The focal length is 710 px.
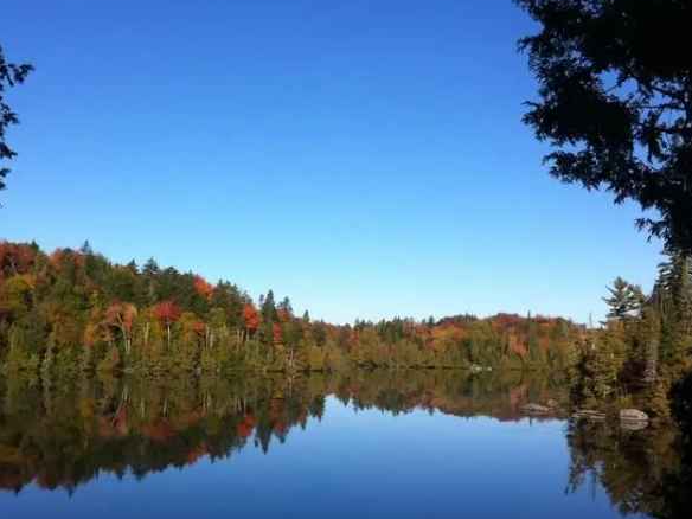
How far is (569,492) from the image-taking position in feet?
121

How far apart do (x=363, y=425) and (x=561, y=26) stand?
55306mm

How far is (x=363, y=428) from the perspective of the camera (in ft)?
208

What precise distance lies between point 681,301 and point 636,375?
36.7 ft

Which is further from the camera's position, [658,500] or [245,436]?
[245,436]

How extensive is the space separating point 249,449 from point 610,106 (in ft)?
126

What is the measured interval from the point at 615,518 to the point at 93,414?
1652 inches

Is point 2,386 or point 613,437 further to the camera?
point 2,386

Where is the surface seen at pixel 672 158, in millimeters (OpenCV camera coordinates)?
(5892, -1834, 12867)

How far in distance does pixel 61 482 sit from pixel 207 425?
78.2 ft

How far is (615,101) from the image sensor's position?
43.0 ft

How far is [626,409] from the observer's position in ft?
223

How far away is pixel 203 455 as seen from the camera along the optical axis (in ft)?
143

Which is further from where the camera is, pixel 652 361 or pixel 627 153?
pixel 652 361

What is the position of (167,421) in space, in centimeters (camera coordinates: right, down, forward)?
(-1455, 1316, 5769)

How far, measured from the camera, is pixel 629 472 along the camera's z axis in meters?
41.1

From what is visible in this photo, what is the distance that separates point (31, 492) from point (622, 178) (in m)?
28.2

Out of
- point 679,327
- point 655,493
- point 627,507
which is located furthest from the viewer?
point 679,327

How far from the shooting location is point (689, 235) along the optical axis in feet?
42.3

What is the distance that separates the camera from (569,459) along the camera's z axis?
4722cm

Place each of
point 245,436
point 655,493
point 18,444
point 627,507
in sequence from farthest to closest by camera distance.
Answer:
point 245,436 > point 18,444 > point 627,507 > point 655,493

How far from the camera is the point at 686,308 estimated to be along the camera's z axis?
67261mm

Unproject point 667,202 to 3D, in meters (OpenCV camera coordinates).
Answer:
(5.75, -1.03, 12.77)
